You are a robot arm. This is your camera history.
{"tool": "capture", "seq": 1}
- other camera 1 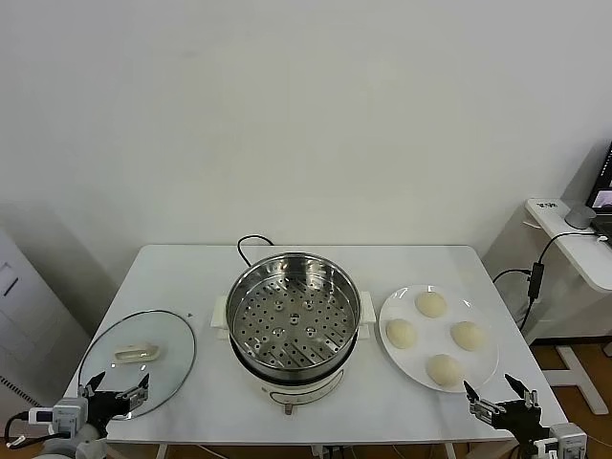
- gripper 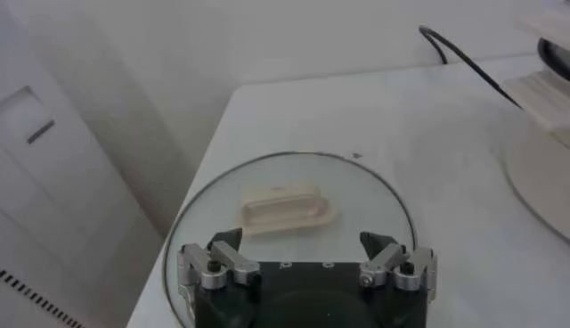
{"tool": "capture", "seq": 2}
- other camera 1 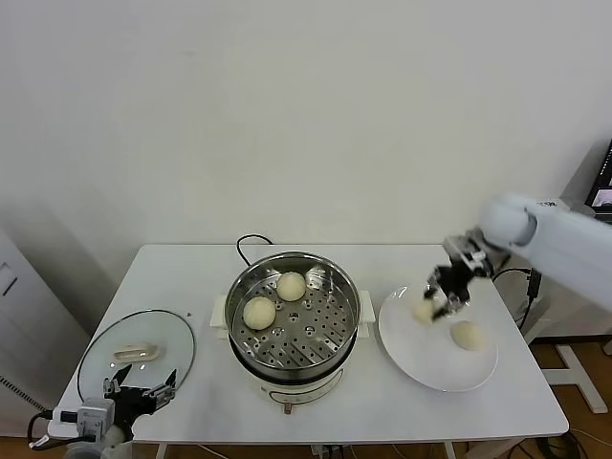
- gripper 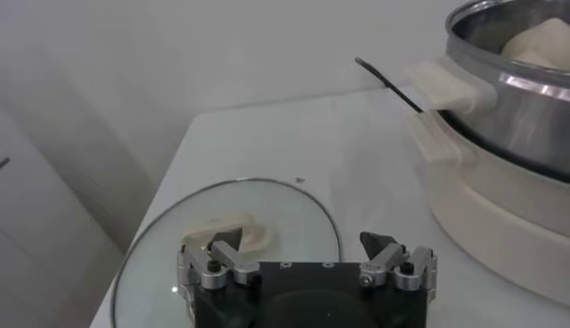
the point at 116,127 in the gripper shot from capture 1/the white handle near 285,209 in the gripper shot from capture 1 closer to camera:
the white handle near 285,209 in the gripper shot from capture 1
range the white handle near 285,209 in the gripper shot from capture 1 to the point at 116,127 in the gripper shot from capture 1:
25.8 inches
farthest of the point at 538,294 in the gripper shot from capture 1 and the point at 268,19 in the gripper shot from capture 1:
the point at 268,19 in the gripper shot from capture 1
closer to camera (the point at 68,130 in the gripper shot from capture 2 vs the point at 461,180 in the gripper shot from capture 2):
the point at 461,180 in the gripper shot from capture 2
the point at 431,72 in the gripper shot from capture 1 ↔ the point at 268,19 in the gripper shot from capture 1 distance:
13.7 inches
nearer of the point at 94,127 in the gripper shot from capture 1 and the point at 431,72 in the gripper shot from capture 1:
the point at 431,72 in the gripper shot from capture 1
